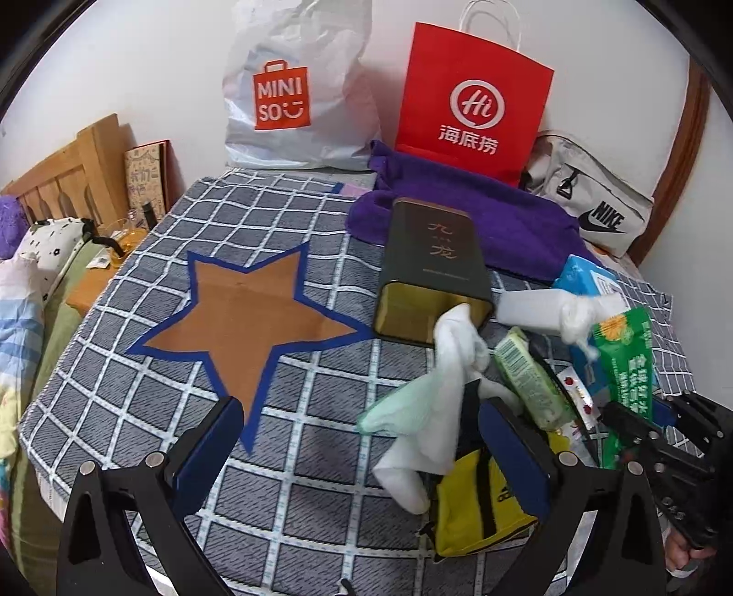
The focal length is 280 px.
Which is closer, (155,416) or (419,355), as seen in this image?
(155,416)

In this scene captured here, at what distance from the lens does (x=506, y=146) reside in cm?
35.0

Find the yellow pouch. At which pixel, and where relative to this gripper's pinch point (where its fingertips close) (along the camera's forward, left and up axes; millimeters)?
[477, 500], offset (-13, -61, -61)

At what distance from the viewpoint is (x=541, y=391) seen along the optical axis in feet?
0.491

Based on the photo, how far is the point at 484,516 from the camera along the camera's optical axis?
0.112 m

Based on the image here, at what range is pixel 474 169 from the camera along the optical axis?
397mm

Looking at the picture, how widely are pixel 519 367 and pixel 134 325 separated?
0.995 feet

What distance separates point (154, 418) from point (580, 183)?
2.155ft

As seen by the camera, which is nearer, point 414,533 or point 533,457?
point 533,457

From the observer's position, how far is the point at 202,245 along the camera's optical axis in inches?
10.11

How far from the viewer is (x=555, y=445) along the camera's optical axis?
0.139m

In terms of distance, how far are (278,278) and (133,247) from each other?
0.283m

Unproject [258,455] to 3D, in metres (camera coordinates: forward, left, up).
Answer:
(0.150, 0.063, -0.084)

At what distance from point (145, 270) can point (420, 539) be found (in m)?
0.324

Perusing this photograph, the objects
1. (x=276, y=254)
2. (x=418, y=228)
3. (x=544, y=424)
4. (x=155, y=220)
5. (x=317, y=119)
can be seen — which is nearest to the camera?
(x=544, y=424)

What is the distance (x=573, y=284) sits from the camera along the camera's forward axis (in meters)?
0.239

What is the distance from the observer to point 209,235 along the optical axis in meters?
0.268

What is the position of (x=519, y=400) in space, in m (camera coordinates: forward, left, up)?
(0.162, -0.106, -0.055)
